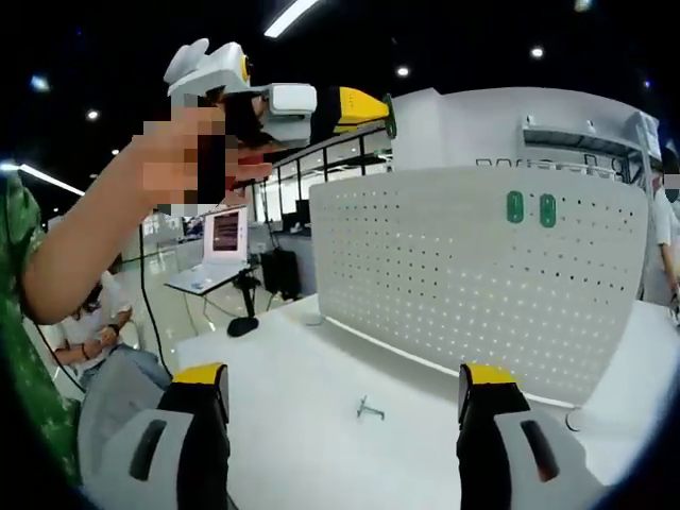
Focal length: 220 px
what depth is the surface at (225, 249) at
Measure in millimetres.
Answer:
848 mm
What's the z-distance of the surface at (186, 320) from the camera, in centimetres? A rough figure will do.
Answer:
214 cm
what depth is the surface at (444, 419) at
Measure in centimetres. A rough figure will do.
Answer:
27 cm
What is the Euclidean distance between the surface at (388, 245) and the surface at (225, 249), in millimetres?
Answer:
719 mm
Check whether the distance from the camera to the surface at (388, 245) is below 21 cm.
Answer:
No
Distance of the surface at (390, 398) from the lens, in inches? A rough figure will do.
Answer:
13 in
